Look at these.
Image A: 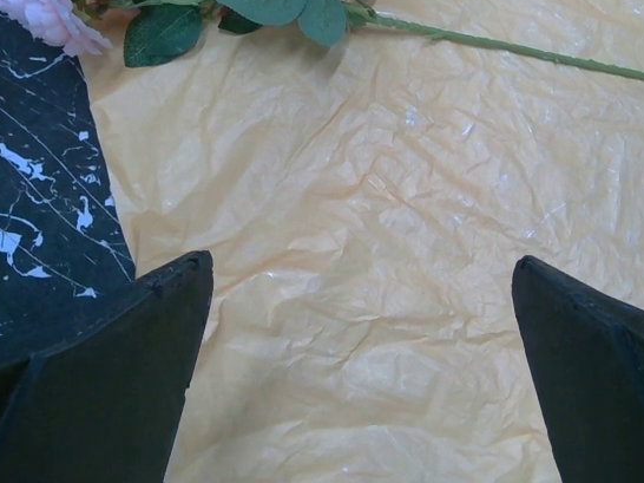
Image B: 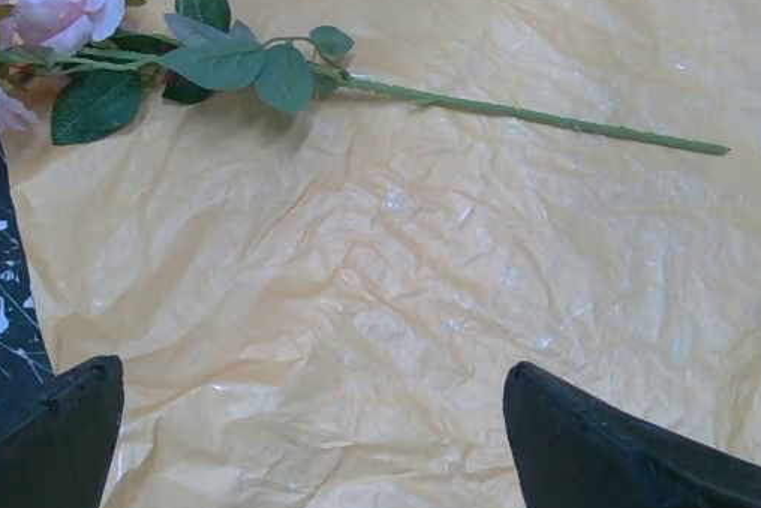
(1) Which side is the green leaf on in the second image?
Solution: Left.
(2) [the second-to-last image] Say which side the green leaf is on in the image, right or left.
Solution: Left.
